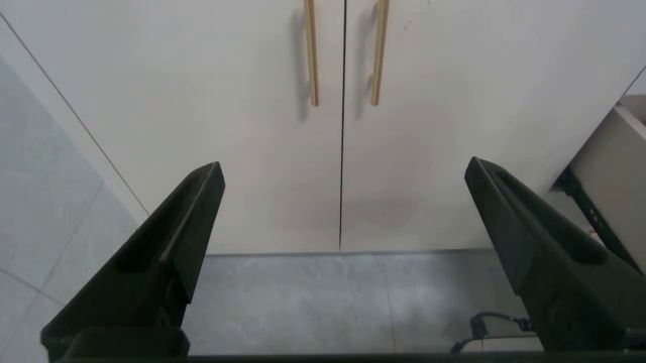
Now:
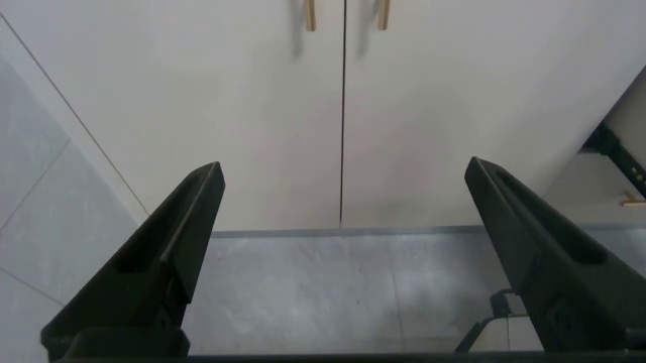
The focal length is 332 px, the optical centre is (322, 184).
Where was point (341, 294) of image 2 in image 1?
[340, 310]
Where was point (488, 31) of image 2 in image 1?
[465, 102]
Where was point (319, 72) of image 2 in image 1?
[322, 131]
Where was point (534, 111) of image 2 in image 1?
[509, 160]
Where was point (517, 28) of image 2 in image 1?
[489, 100]
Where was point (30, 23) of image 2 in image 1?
[81, 95]
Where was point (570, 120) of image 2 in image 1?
[541, 166]
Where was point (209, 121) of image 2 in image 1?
[226, 167]
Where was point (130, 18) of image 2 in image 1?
[164, 92]
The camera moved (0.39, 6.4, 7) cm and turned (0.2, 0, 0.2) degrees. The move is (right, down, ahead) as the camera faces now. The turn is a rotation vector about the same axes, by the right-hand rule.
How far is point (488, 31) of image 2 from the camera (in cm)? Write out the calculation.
In image 1: (465, 102)
Lens distortion: small
With the camera's turn undone = (465, 102) rotated by (-0.2, 0, -0.2) degrees = (465, 103)
Parallax in y = 103 − 31 = 72 px
Pixels from centre = 103 − 184 = -81 px
Depth = (focal length × move down − pixels from centre × move ahead) ÷ parallax = (332 × 6.4 − (-81) × 7) ÷ 72 = (2124.8 − (-567)) ÷ 72 = 2691.8 ÷ 72 = 37.4 cm
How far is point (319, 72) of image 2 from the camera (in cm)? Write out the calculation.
In image 1: (322, 131)
Lens distortion: small
With the camera's turn undone = (322, 131) rotated by (-0.2, 0, -0.2) degrees = (322, 132)
Parallax in y = 132 − 72 = 60 px
Pixels from centre = 132 − 184 = -52 px
Depth = (focal length × move down − pixels from centre × move ahead) ÷ parallax = (332 × 6.4 − (-52) × 7) ÷ 60 = (2124.8 − (-364)) ÷ 60 = 2488.8 ÷ 60 = 41.5 cm
